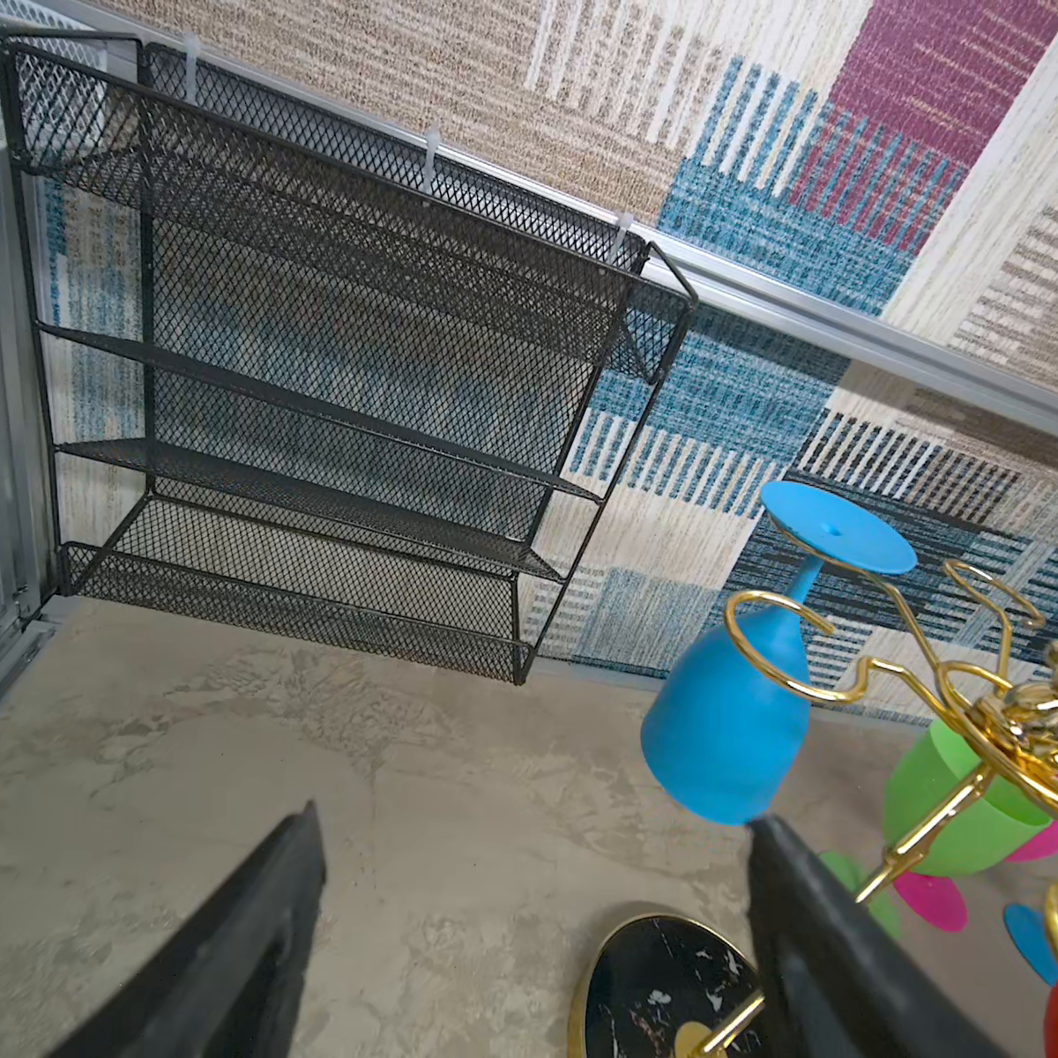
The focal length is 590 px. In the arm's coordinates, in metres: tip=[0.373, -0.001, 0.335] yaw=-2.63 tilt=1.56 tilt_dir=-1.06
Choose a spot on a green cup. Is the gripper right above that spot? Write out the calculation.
Green cup: pixel (1004, 821)
Spot straight below the gripper: below the image
Gap right in the image ≈ 0.376 m
Gap up in the image ≈ 0.195 m
Image right, in the arm's axes = (cos(yaw), sin(yaw)) = (cos(-2.63), sin(-2.63)) = (-0.872, -0.490)
Image up, in the arm's axes = (-sin(yaw), cos(yaw)) = (0.490, -0.872)
Move = gap right * image right + gap up * image up = 0.376 * (-0.872, -0.490) + 0.195 * (0.490, -0.872) = (-0.232, -0.354) m
New position = tip + move = (0.373, -0.001) + (-0.232, -0.354) = (0.141, -0.355) m
Distance to move = sqrt((-0.232)^2 + (-0.354)^2) = 0.423 m
Lined up (within 0.02 m)? 0.423 >= 0.02, so no
